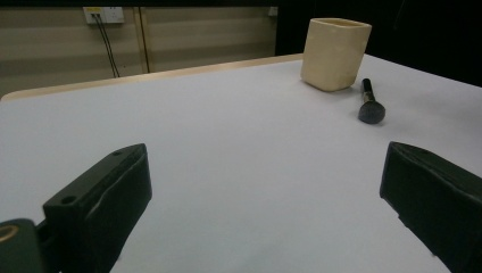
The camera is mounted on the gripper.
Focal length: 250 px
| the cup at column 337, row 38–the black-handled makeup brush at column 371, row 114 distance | 13.1 centimeters |
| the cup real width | 9.4 centimeters |
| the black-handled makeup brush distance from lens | 33.6 centimeters |
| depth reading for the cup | 37.6 centimeters |
